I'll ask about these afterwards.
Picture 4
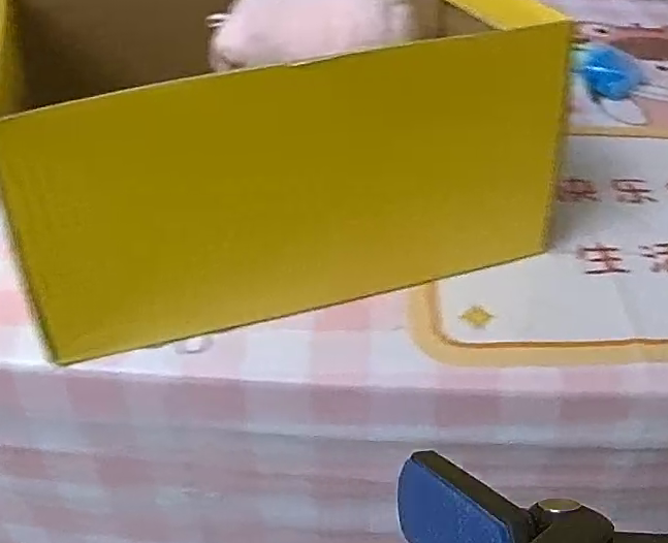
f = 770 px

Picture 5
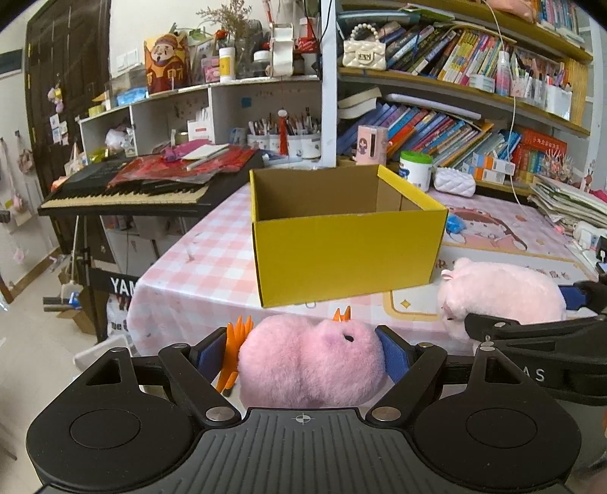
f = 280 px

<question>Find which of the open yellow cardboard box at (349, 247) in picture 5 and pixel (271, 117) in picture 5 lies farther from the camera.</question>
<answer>Pixel (271, 117) in picture 5 sits farther back.</answer>
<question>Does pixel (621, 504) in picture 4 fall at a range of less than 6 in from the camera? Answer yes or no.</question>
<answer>No.</answer>
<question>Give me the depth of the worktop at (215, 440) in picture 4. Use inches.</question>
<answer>Close to 13.0 in.</answer>
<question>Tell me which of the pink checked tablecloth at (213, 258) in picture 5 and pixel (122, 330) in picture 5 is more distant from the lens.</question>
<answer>Pixel (122, 330) in picture 5.</answer>
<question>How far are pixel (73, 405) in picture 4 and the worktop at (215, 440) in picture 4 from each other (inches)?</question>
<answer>It comes to 2.6 in.</answer>
